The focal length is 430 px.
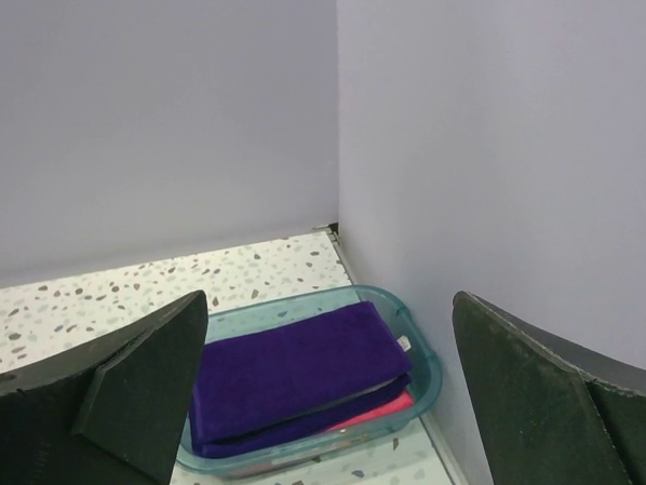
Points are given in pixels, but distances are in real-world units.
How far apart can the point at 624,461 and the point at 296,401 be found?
0.527 metres

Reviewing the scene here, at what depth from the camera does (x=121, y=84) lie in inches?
29.18

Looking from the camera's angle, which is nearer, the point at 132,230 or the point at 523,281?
the point at 523,281

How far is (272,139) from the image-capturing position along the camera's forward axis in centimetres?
87.3

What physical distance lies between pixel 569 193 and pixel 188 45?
66.1 centimetres

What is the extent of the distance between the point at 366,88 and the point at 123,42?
1.342 feet

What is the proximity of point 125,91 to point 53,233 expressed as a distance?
0.333m

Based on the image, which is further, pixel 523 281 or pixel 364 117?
pixel 364 117

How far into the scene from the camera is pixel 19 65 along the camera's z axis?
688mm

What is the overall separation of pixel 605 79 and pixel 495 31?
133 millimetres

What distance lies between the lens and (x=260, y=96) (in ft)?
2.683

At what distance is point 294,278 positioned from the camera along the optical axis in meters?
0.853

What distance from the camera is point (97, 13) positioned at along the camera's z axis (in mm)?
678

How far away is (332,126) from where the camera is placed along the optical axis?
89.2cm

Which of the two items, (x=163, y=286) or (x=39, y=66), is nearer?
(x=39, y=66)

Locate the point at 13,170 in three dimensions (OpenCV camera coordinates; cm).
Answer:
(-55.7, -13.0, 77.1)

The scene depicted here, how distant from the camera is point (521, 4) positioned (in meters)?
0.349

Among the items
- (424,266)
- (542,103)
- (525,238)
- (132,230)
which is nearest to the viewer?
(542,103)

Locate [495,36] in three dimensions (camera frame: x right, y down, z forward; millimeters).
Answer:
(158, -189, 386)

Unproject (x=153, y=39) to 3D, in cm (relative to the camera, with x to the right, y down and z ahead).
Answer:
(-28.3, -34.0, 71.8)

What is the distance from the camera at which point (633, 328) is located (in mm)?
294

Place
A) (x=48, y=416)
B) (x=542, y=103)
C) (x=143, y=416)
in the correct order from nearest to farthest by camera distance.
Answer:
(x=48, y=416), (x=143, y=416), (x=542, y=103)

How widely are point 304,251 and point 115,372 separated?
2.750 ft
